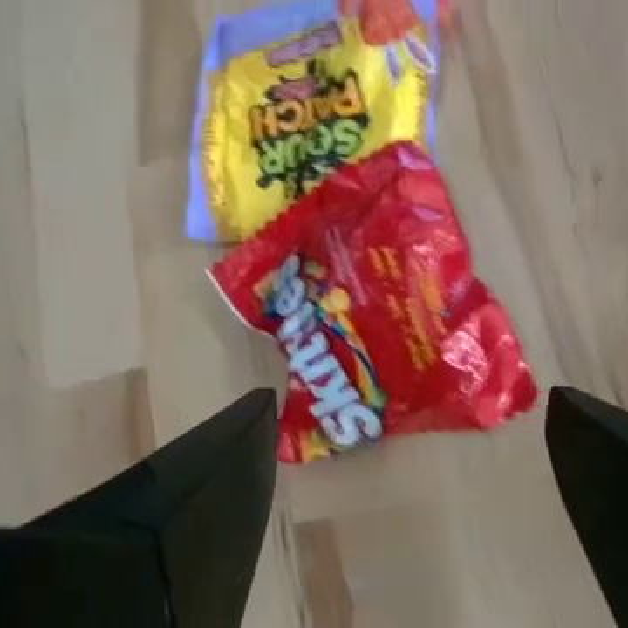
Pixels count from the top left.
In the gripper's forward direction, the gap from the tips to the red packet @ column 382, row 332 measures 4 cm.
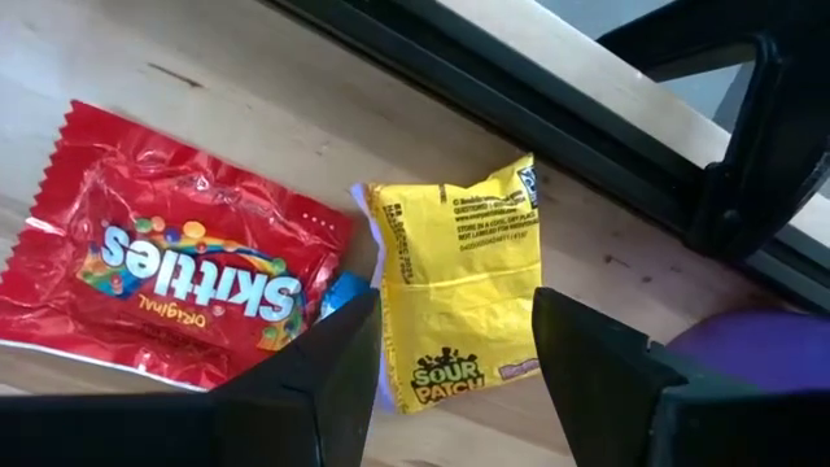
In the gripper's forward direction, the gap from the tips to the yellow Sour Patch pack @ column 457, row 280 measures 2 cm.
